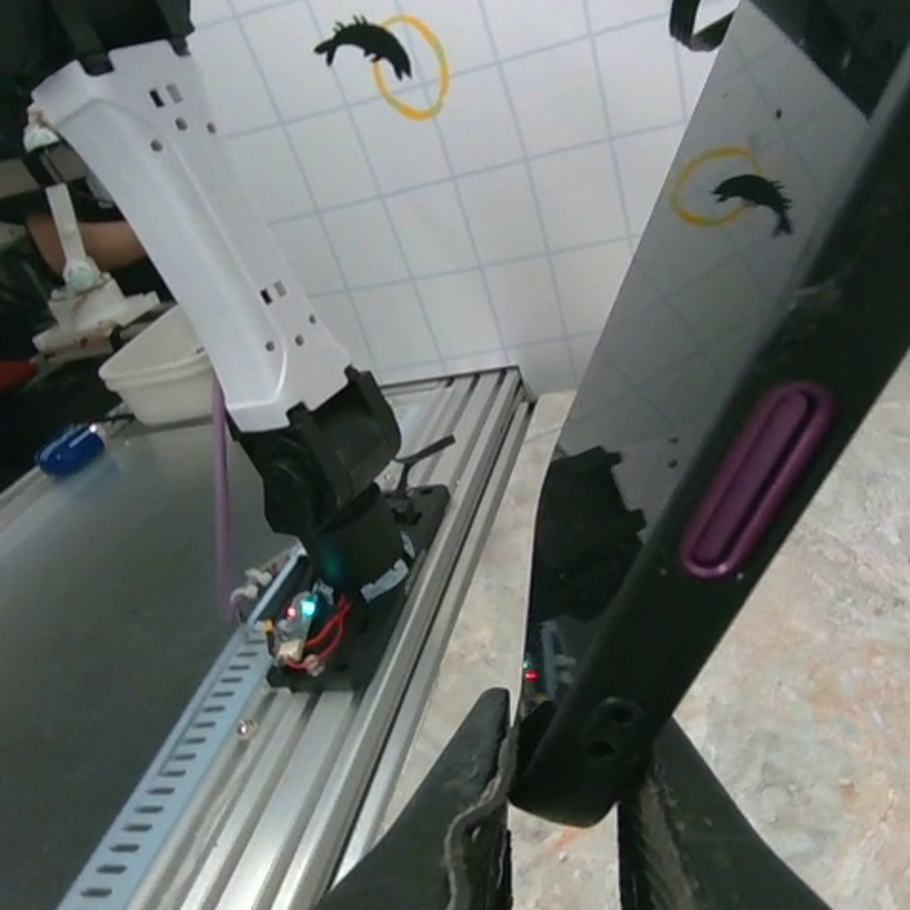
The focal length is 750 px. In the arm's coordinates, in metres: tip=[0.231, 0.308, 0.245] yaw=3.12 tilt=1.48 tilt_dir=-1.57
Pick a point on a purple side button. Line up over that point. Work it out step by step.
Purple side button: at (756, 476)
Going straight down, the gripper lands: below the picture
Error right in the picture ≈ 0.024 m
Error up in the picture ≈ -0.013 m, after correcting for the viewing angle (in raw pixels, the point is above the landing spot)
Picture right, in the arm's axes = (cos(yaw), sin(yaw)) = (cos(3.12), sin(3.12)) = (-1.000, 0.022)
Picture up, in the arm's axes = (-sin(yaw), cos(yaw)) = (-0.022, -1.000)
Move = error right × picture right + error up × picture up = 0.024 × (-1.000, 0.022) + (-0.013) × (-0.022, -1.000) = (-0.024, 0.014) m
Goal = tip + move = (0.231, 0.308) + (-0.024, 0.014) = (0.207, 0.322) m
Distance to move = √((-0.024)² + 0.014²) = 0.028 m
Lined up before moving (within 0.02 m)? 0.028 ≥ 0.02, so no
